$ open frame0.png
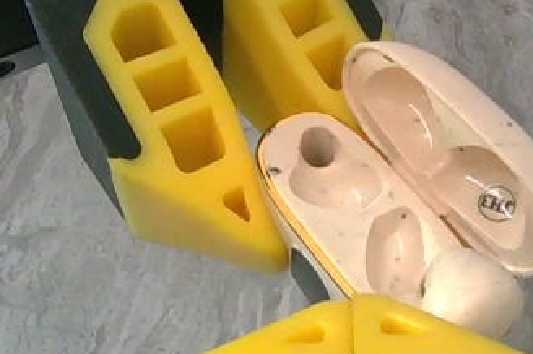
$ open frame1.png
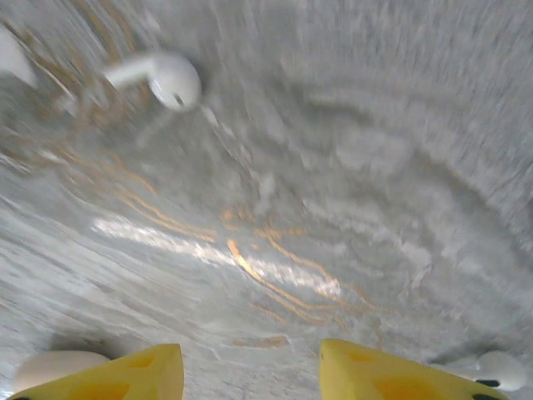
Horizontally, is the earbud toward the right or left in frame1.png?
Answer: left
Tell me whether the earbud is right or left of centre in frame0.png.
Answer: right
